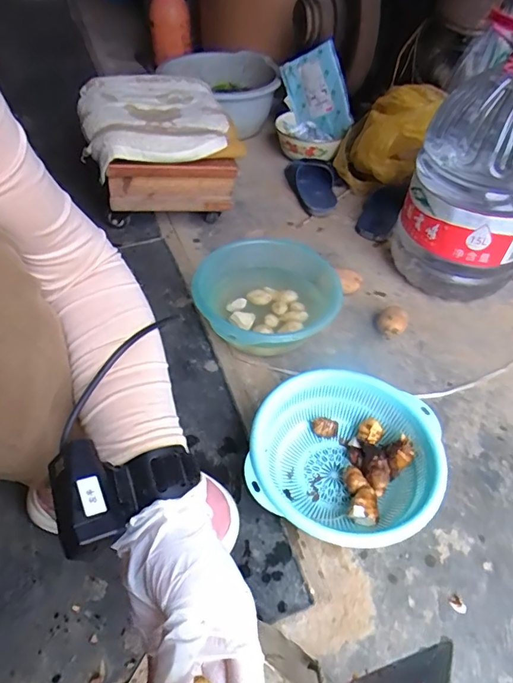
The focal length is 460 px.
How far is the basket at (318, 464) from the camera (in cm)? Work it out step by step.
Edges: (244, 465), (447, 465)
True span ~ 26.3 cm
Span in pixels = 447 - 244 = 203 px
Depth = focal length * true span / span in pixels = 460 * 26.3 / 203 = 59.6 cm
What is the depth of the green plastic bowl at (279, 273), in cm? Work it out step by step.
Edges: (191, 294), (343, 294)
True span ~ 25.8 cm
Span in pixels = 343 - 191 = 152 px
Depth = focal length * true span / span in pixels = 460 * 25.8 / 152 = 78.1 cm
